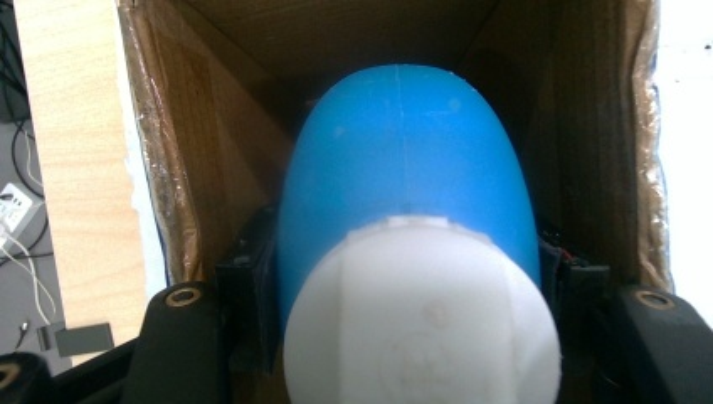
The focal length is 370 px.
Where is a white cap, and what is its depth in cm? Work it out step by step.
Position in the image: (422, 325)
Opposite edges: (293, 310), (547, 310)
Size in the image = 547 - 293 = 254 px
Real size ≈ 4.0 cm
Distance = focal length · real size / size in the image = 370 · 4.0 / 254 = 5.8 cm
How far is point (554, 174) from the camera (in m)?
0.08
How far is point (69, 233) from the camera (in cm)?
26.0
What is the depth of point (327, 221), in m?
0.07
